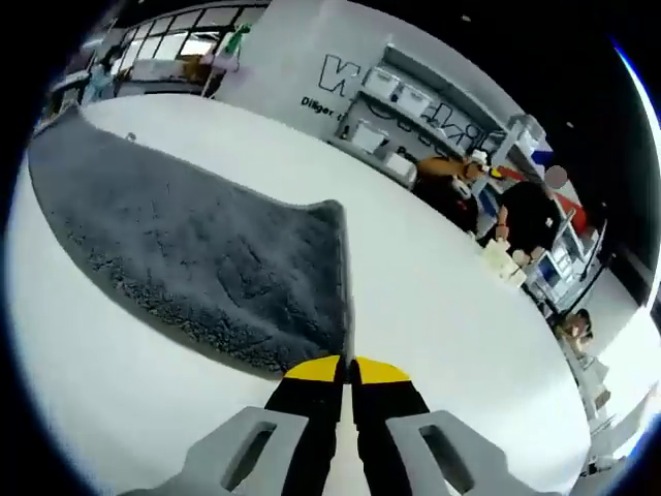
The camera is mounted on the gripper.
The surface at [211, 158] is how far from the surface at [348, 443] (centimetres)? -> 34.4
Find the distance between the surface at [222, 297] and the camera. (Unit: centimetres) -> 11.2
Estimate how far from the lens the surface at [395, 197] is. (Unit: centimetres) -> 60.4
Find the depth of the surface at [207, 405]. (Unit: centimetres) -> 6.8
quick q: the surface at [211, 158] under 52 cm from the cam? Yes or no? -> Yes
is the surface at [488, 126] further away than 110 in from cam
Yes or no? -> No
